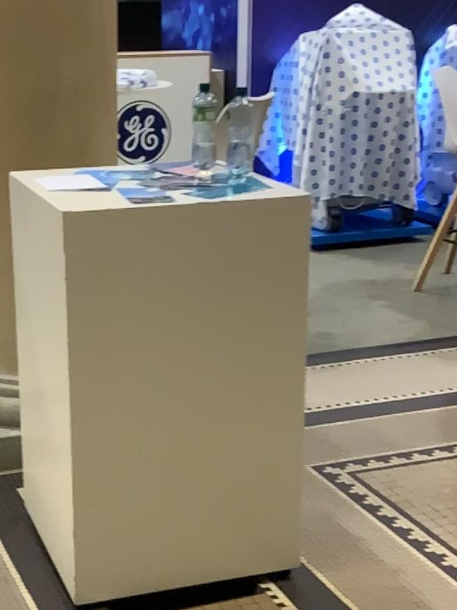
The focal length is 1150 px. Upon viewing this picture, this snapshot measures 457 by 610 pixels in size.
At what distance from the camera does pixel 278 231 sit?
2701 mm

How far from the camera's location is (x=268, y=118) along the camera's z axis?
314 cm

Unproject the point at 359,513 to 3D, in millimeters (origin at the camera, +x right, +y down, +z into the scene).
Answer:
(377, 599, 3330)

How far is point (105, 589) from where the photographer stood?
2.76 m

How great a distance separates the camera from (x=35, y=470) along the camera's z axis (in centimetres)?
304

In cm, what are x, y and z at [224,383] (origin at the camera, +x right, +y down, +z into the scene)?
(-1, 19, 275)

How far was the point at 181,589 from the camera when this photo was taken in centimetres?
286

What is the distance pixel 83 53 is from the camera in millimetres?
3545

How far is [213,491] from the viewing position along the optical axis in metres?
2.81

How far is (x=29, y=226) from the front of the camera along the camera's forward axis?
2849 mm

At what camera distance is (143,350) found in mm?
2649
